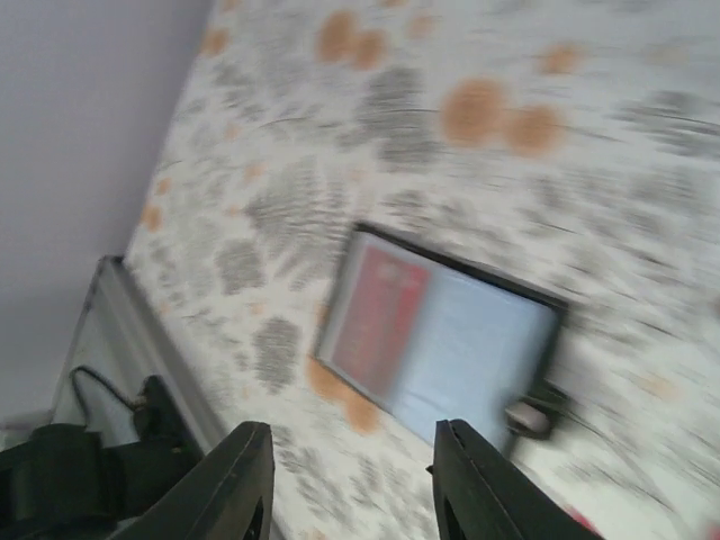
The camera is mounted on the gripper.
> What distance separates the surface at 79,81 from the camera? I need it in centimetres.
About 49.6 centimetres from the camera.
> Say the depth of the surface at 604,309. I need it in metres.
It's about 0.228 metres away.
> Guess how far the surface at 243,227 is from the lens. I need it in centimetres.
The camera is 42.4 centimetres from the surface at 243,227.
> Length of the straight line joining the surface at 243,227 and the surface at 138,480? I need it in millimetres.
approx 228 millimetres
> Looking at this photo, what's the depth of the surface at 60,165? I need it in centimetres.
About 53.0 centimetres from the camera.
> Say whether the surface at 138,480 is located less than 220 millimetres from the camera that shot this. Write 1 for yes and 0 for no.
0
